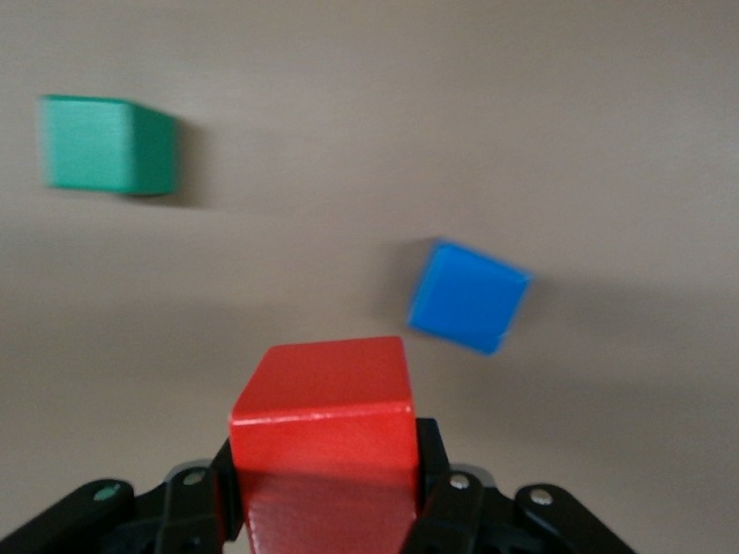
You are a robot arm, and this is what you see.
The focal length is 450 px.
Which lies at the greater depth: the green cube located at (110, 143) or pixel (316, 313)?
pixel (316, 313)

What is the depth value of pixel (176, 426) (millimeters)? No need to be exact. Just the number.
322

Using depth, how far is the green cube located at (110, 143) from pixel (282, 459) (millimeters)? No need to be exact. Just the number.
203

